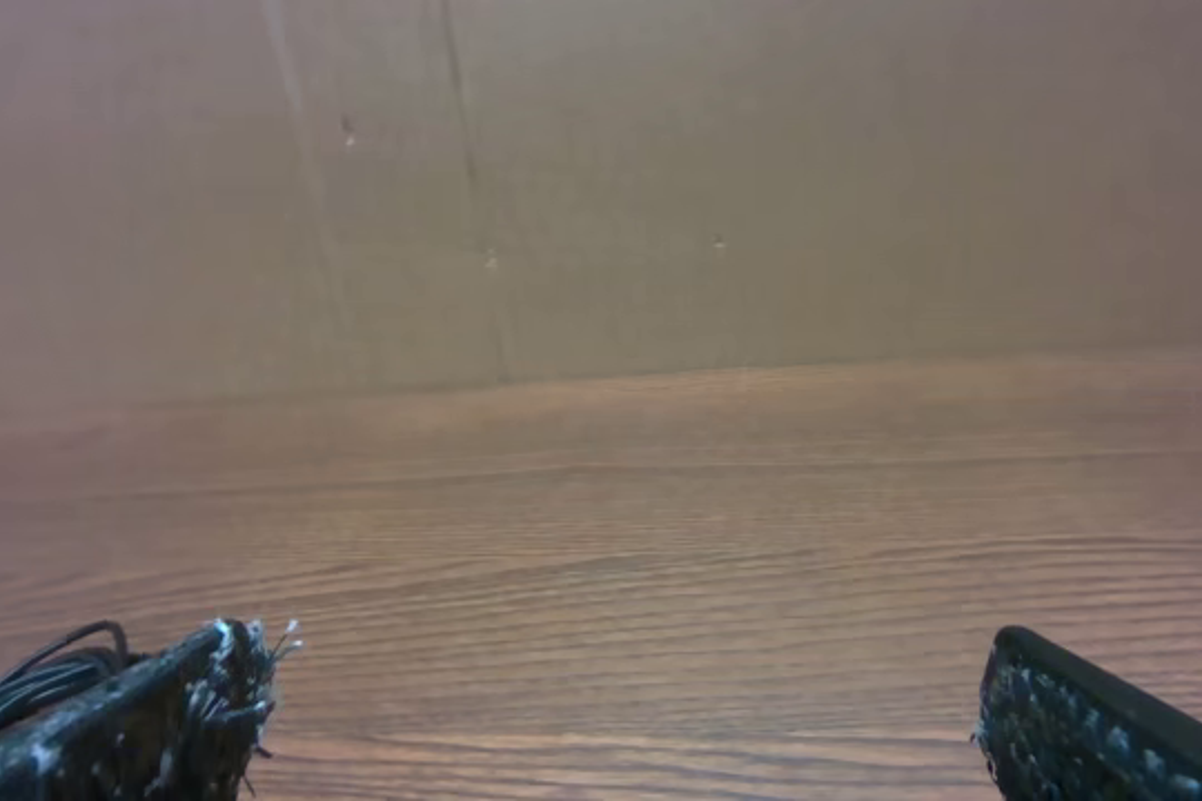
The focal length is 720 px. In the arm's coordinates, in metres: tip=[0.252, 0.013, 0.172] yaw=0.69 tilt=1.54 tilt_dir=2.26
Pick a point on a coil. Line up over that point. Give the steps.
Coil: at (30, 681)
Spot straight below the gripper: below the picture
Offset right in the picture ≈ -0.316 m
Offset up in the picture ≈ 0.180 m
Picture right, in the arm's axes = (cos(yaw), sin(yaw)) = (cos(0.69), sin(0.69)) = (0.771, 0.637)
Picture up, in the arm's axes = (-sin(yaw), cos(yaw)) = (-0.637, 0.771)
Move = offset right * picture right + offset up * picture up = -0.316 * (0.771, 0.637) + 0.180 * (-0.637, 0.771) = (-0.358, -0.063) m
New position = tip + move = (0.252, 0.013) + (-0.358, -0.063) = (-0.106, -0.050) m
Distance to move = sqrt((-0.358)^2 + (-0.063)^2) = 0.364 m
Already lined up (within 0.02 m)? 0.364 >= 0.02, so no
